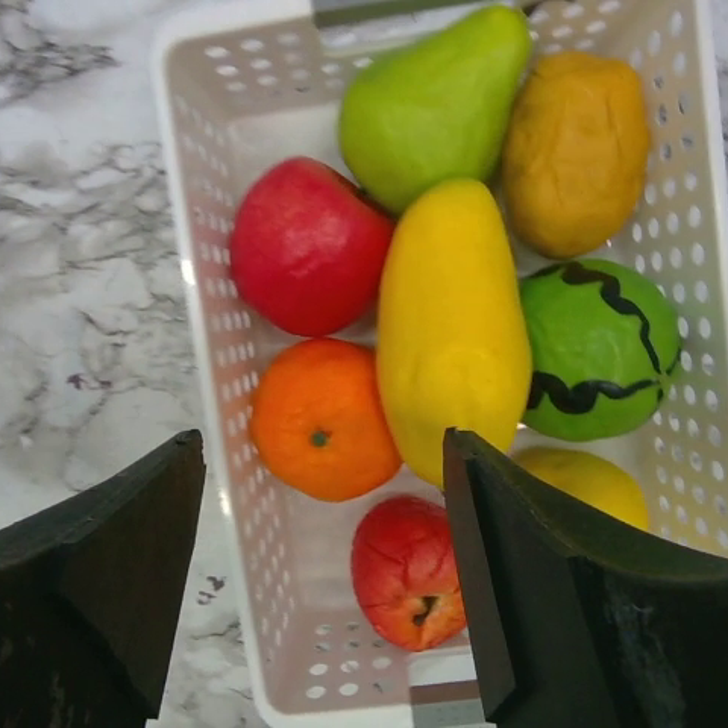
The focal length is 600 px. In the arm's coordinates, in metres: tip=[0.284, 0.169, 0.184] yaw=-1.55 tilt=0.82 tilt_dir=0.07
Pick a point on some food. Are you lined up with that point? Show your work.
Food: pixel (578, 137)
Where the gripper would land if lowered vertically: (349, 405)
Gap right in the picture ≈ 0.095 m
Gap up in the picture ≈ 0.108 m
Picture right, in the arm's axes = (cos(yaw), sin(yaw)) = (cos(-1.55), sin(-1.55)) = (0.021, -1.000)
Picture up, in the arm's axes = (-sin(yaw), cos(yaw)) = (1.000, 0.021)
Move = gap right · picture right + gap up · picture up = 0.095 · (0.021, -1.000) + 0.108 · (1.000, 0.021) = (0.110, -0.093) m
Goal = tip + move = (0.284, 0.169) + (0.110, -0.093) = (0.394, 0.076) m
Distance to move = √(0.110² + (-0.093)²) = 0.144 m
Lined up (within 0.02 m)? 0.144 ≥ 0.02, so no
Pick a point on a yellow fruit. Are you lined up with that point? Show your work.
Yellow fruit: pixel (454, 345)
Where the gripper would land if lowered vertically: (349, 405)
Gap right in the picture ≈ 0.040 m
Gap up in the picture ≈ 0.024 m
Picture right, in the arm's axes = (cos(yaw), sin(yaw)) = (cos(-1.55), sin(-1.55)) = (0.021, -1.000)
Picture up, in the arm's axes = (-sin(yaw), cos(yaw)) = (1.000, 0.021)
Move = gap right · picture right + gap up · picture up = 0.040 · (0.021, -1.000) + 0.024 · (1.000, 0.021) = (0.025, -0.039) m
Goal = tip + move = (0.284, 0.169) + (0.025, -0.039) = (0.309, 0.130) m
Distance to move = √(0.025² + (-0.039)²) = 0.046 m
Lined up (within 0.02 m)? 0.046 ≥ 0.02, so no
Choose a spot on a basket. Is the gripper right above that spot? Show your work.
Basket: pixel (251, 79)
Where the gripper would land if lowered vertically: (349, 405)
Gap right in the picture ≈ -0.043 m
Gap up in the picture ≈ 0.144 m
Picture right, in the arm's axes = (cos(yaw), sin(yaw)) = (cos(-1.55), sin(-1.55)) = (0.021, -1.000)
Picture up, in the arm's axes = (-sin(yaw), cos(yaw)) = (1.000, 0.021)
Move = gap right · picture right + gap up · picture up = -0.043 · (0.021, -1.000) + 0.144 · (1.000, 0.021) = (0.143, 0.046) m
Goal = tip + move = (0.284, 0.169) + (0.143, 0.046) = (0.427, 0.215) m
Distance to move = √(0.143² + 0.046²) = 0.150 m
Lined up (within 0.02 m)? 0.150 ≥ 0.02, so no
